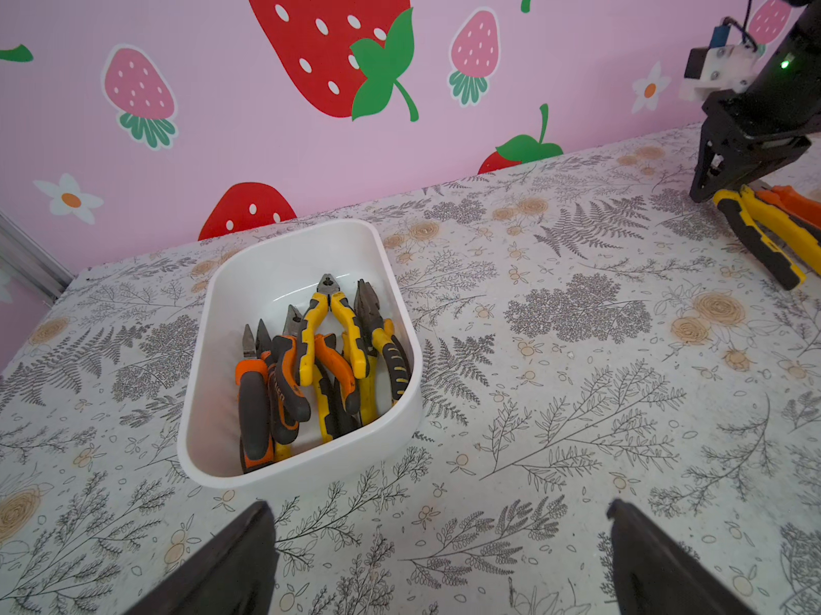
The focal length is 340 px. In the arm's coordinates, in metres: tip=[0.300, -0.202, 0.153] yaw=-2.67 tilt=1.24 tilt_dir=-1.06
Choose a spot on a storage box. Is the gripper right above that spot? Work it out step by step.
Storage box: pixel (295, 477)
Going straight down, the gripper lands at: (480, 596)
Gap right in the picture ≈ -0.107 m
Gap up in the picture ≈ 0.051 m
Picture right, in the arm's axes = (cos(yaw), sin(yaw)) = (cos(-2.67), sin(-2.67)) = (-0.891, -0.454)
Picture up, in the arm's axes = (-sin(yaw), cos(yaw)) = (0.454, -0.891)
Move = gap right * picture right + gap up * picture up = -0.107 * (-0.891, -0.454) + 0.051 * (0.454, -0.891) = (0.118, 0.003) m
Target = tip + move = (0.300, -0.202) + (0.118, 0.003) = (0.418, -0.199) m
Length of the move = sqrt(0.118^2 + 0.003^2) = 0.118 m
Lined up (within 0.02 m)? 0.118 >= 0.02, so no
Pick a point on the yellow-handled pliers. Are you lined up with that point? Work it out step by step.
Yellow-handled pliers: pixel (787, 239)
Going straight down, the gripper lands at: (480, 596)
Gap right in the picture ≈ 0.316 m
Gap up in the picture ≈ 0.251 m
Picture right, in the arm's axes = (cos(yaw), sin(yaw)) = (cos(-2.67), sin(-2.67)) = (-0.891, -0.454)
Picture up, in the arm's axes = (-sin(yaw), cos(yaw)) = (0.454, -0.891)
Move = gap right * picture right + gap up * picture up = 0.316 * (-0.891, -0.454) + 0.251 * (0.454, -0.891) = (-0.168, -0.367) m
Target = tip + move = (0.300, -0.202) + (-0.168, -0.367) = (0.132, -0.569) m
Length of the move = sqrt((-0.168)^2 + (-0.367)^2) = 0.404 m
Lined up (within 0.02 m)? 0.404 >= 0.02, so no
